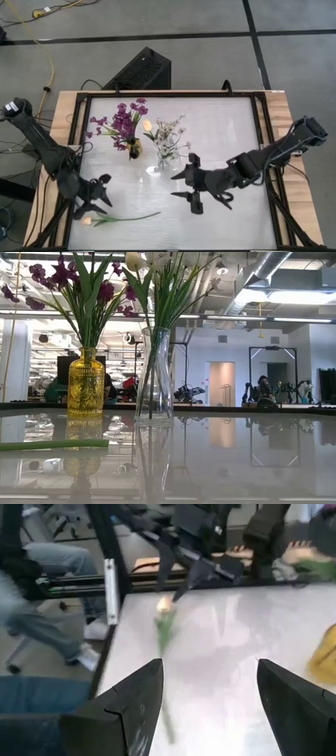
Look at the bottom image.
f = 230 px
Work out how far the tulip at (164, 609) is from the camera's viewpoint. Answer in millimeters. ~532 mm.
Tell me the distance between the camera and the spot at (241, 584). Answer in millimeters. ~573 mm.
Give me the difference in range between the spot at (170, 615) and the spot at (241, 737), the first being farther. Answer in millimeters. ~182 mm.
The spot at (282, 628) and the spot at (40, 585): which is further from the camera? The spot at (40, 585).
